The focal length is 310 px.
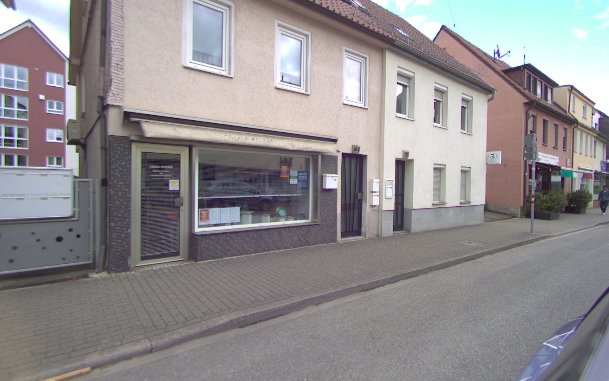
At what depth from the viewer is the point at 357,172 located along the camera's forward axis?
859cm

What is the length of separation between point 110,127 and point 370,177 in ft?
20.0

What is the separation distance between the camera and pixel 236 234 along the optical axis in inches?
243

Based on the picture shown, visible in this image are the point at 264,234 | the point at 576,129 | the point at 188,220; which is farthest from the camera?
the point at 576,129

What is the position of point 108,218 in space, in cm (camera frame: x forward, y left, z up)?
(493, 301, -47)

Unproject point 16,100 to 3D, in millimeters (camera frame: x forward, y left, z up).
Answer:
(31963, 28839, 8451)

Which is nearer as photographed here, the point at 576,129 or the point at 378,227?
the point at 378,227

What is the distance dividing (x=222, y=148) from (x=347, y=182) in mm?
3502

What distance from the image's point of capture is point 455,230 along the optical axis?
396 inches

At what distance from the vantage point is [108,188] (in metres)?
4.96

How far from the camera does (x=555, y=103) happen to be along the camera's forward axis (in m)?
18.8

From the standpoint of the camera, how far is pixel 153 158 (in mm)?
9393

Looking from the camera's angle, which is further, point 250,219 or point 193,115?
point 250,219

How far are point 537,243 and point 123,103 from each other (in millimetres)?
10698

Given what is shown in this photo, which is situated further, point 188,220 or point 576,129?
point 576,129

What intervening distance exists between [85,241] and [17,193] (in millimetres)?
1078

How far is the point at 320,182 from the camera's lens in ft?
24.5

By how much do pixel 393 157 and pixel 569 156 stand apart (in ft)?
60.7

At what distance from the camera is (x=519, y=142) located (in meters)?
15.5

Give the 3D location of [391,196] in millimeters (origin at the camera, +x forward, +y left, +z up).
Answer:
(8913, -2572, -253)

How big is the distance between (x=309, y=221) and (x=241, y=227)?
68.5 inches

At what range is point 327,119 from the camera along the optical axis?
7573 millimetres

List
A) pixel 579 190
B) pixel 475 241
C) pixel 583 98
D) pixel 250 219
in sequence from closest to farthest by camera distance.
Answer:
pixel 250 219 < pixel 475 241 < pixel 579 190 < pixel 583 98
